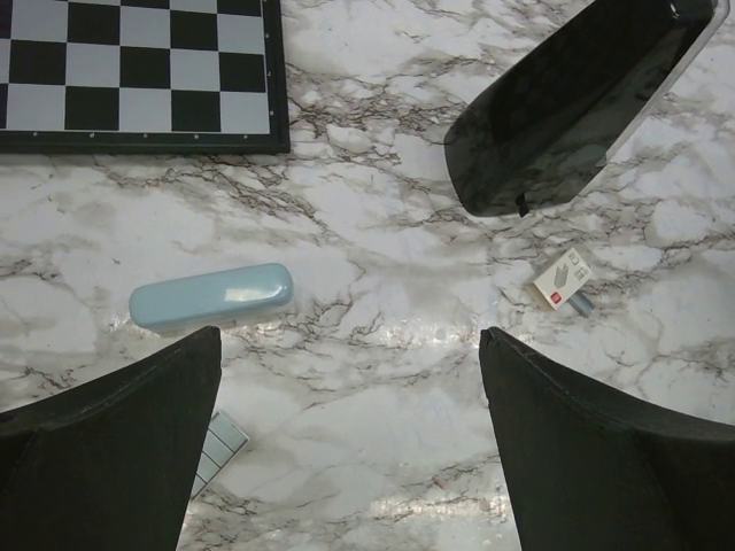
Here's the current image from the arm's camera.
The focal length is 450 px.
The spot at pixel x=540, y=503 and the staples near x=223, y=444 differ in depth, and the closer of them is the spot at pixel x=540, y=503.
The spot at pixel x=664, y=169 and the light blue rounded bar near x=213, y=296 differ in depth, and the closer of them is the light blue rounded bar near x=213, y=296.
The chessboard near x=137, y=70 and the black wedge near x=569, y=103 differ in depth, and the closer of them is the black wedge.
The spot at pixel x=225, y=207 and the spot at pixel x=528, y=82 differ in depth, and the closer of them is the spot at pixel x=528, y=82.
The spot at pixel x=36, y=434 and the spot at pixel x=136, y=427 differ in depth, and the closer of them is the spot at pixel x=36, y=434.
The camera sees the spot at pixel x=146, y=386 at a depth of 99 mm.
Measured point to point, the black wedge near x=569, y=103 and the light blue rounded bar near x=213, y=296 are 254 mm apart.
